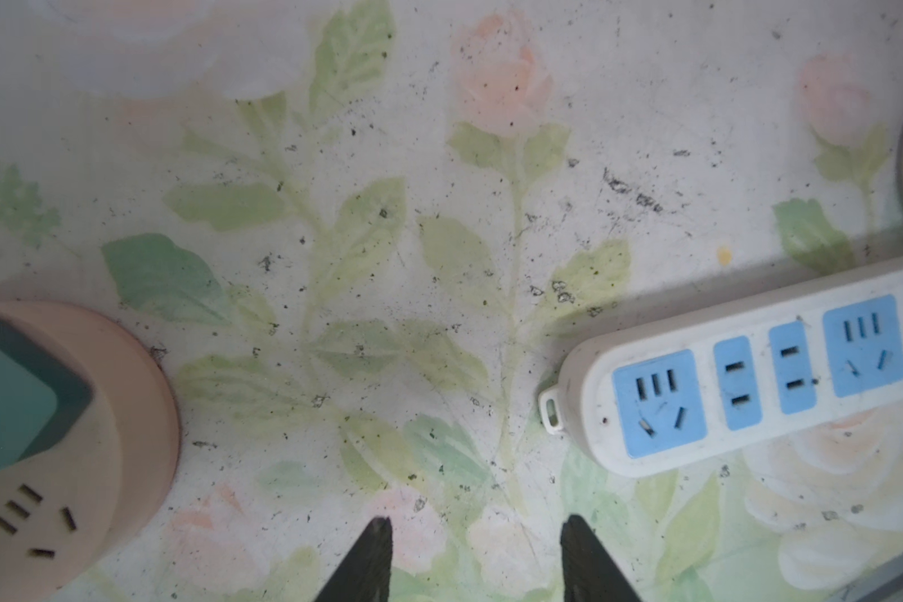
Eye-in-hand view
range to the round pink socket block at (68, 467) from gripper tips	14 cm.
